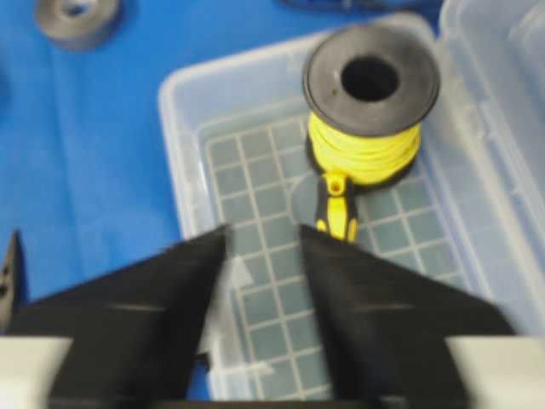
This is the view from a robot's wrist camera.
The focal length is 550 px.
which nearer point <453, 209> vs point <471, 341>:
point <471, 341>
camera depth of point <355, 308>:
9.4 cm
point <259, 357> or point <344, 264> in front:
point <344, 264>
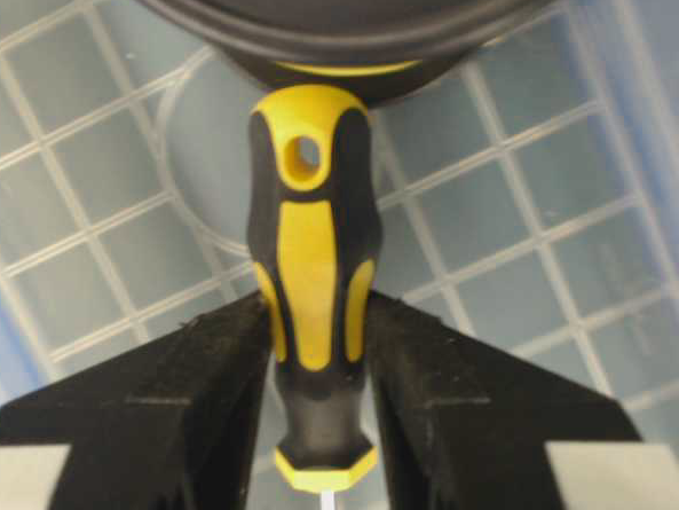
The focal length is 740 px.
which nearer the screwdriver seen at <308, 263> vs point <571, 157>:
the screwdriver seen at <308, 263>
camera depth of point <409, 170>:
18.6 cm
point <500, 371> or point <234, 136> in front:
point <500, 371>
